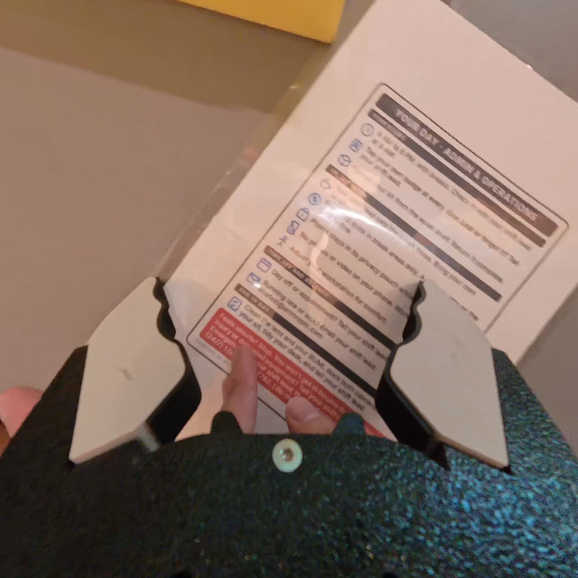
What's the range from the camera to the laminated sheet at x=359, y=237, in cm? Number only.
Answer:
13.2
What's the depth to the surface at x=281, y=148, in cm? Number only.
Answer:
13.2
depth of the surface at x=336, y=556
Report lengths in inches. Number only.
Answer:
1.5
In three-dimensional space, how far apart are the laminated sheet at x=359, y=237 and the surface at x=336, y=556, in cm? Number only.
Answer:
12.1
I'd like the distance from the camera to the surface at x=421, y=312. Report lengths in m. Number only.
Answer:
0.093
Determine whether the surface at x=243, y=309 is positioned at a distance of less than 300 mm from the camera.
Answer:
Yes
